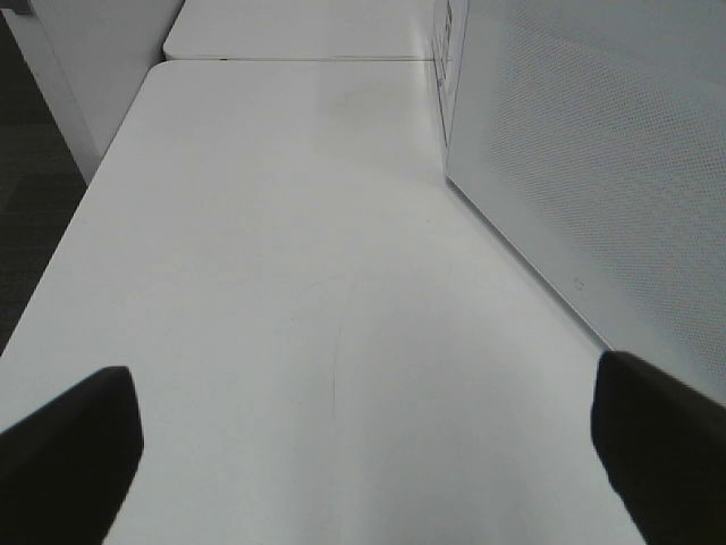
(1) Based on this photo, what's the distance between the spot at pixel (346, 384) and the spot at pixel (631, 385), in cm? Number only.
Solution: 31.5
(2) Based on this photo, what's the distance between the spot at pixel (125, 269) and the spot at pixel (304, 494), in cm? Number only.
Solution: 24.9
(3) Based on this photo, what's the distance between the spot at pixel (423, 341) and the spot at pixel (454, 318), in cm? Number only.
Solution: 3.4
(4) What's the distance from my viewpoint to the spot at pixel (125, 269), in cm? Number only.
Solution: 48.1
(5) How far back from the lens is the spot at pixel (346, 384), in cm? Number only.
Solution: 40.5
